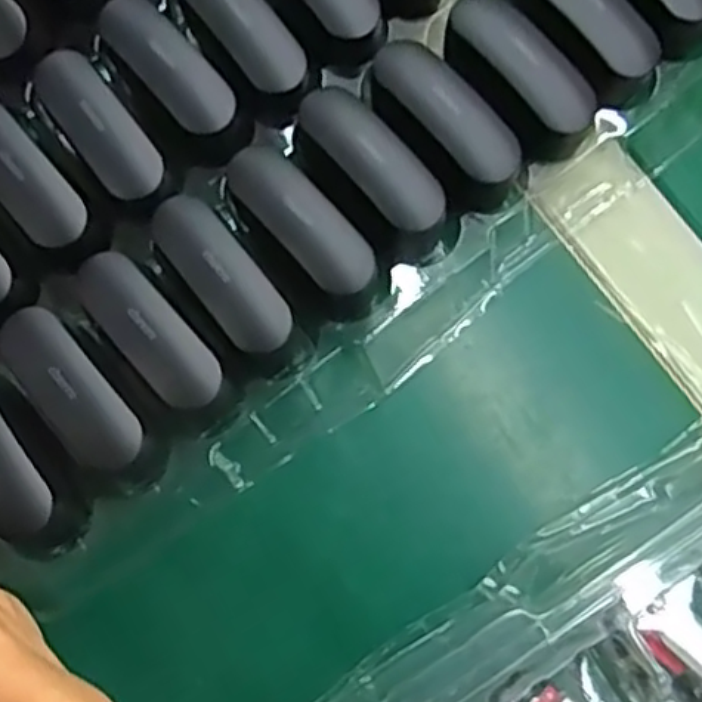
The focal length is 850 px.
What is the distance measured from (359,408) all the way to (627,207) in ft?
0.417

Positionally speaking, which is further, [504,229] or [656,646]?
[504,229]

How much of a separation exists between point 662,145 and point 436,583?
0.609 ft

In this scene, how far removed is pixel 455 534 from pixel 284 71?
0.169 meters

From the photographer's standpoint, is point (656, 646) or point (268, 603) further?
point (268, 603)

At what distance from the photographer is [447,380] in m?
0.308

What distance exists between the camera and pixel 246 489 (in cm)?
30.0

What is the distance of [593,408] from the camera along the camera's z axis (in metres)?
0.307

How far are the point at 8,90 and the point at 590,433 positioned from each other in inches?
9.54

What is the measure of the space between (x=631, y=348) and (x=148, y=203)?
0.590 ft

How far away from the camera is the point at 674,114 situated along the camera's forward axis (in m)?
0.331

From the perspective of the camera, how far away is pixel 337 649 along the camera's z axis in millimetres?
285

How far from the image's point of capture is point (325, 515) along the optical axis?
0.297 metres

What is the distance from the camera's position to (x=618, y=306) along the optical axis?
0.316 meters

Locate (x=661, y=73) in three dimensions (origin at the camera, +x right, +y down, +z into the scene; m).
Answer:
(0.110, -0.099, 0.310)

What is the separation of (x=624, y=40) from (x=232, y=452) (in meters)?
0.197

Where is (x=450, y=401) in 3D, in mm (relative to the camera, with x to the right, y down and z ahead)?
(35, 18, 305)

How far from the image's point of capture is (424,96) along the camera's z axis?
29.6 cm

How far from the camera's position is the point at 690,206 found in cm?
33.0

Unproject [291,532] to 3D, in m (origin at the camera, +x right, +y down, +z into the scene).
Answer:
(-0.021, 0.064, 0.297)

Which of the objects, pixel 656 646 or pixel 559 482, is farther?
pixel 559 482
